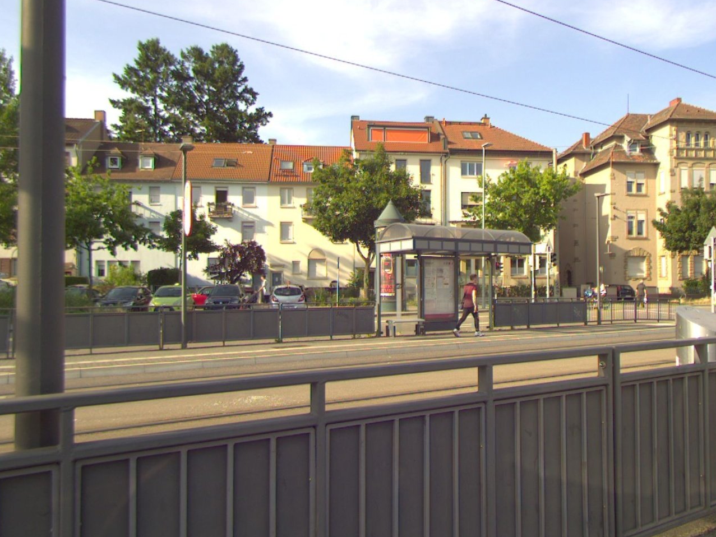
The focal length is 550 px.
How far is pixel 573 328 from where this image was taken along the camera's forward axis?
1535cm

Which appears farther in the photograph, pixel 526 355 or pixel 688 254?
pixel 688 254

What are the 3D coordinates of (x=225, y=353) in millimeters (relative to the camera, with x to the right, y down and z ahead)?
(-2517, 1555, 10633)

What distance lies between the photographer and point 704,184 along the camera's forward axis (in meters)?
49.4

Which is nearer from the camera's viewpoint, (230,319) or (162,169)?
(230,319)

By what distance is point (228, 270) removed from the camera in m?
41.8

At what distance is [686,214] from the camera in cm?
4091

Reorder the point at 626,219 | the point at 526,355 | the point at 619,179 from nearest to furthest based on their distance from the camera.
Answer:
the point at 526,355 < the point at 619,179 < the point at 626,219

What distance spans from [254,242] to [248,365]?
3325cm

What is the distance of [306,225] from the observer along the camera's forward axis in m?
48.6

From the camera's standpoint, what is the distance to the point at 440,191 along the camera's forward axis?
49418 millimetres

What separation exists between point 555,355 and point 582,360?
0.77m

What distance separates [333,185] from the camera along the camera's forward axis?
3783cm

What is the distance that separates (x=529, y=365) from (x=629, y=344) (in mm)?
4765

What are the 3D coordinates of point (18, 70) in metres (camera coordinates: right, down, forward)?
(-0.87, -0.49, 1.45)

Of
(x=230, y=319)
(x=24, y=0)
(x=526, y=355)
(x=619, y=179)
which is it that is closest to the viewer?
(x=24, y=0)

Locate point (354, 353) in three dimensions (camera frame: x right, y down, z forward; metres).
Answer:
(-0.06, 1.73, 11.72)

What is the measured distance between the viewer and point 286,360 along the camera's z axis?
10.8m

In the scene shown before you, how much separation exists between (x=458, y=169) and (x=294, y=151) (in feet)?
50.2

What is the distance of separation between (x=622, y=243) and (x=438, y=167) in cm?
1864

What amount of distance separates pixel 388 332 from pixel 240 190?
119 ft

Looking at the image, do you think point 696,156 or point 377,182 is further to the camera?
point 696,156

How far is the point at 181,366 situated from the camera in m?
10.0
